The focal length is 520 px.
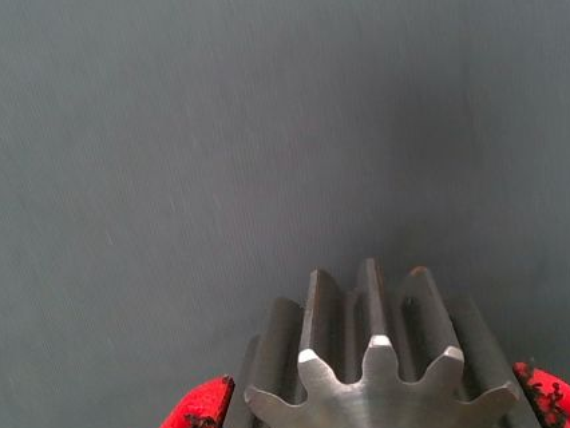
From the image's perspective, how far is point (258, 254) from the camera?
0.17m

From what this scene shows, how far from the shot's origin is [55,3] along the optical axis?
146 mm

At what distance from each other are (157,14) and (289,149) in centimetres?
5.1

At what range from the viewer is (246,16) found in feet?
0.47

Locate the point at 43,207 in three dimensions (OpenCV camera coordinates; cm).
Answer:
(-7.7, -0.2, 17.1)

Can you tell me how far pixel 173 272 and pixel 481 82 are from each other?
113mm

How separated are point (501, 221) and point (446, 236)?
0.057 ft

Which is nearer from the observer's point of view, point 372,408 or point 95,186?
point 372,408

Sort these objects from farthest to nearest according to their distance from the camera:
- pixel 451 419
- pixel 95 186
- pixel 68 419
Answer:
pixel 68 419 > pixel 95 186 > pixel 451 419

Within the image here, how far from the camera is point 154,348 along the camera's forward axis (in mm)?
188

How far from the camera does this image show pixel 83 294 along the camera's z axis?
0.18m

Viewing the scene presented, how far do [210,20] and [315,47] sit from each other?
0.03 m

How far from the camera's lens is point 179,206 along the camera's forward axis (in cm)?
16.6

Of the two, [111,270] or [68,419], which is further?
[68,419]

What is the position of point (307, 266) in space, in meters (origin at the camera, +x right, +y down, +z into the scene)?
(0.007, 0.017, 0.168)

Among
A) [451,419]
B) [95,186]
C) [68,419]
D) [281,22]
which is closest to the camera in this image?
[451,419]

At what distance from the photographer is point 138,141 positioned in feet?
0.52

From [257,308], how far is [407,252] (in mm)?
54

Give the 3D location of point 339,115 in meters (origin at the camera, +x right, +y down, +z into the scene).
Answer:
(0.016, -0.028, 0.150)

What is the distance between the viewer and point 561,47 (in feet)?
0.44

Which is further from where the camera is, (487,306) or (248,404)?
(487,306)

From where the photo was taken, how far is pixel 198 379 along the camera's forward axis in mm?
192

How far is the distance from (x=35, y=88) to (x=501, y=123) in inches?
5.29
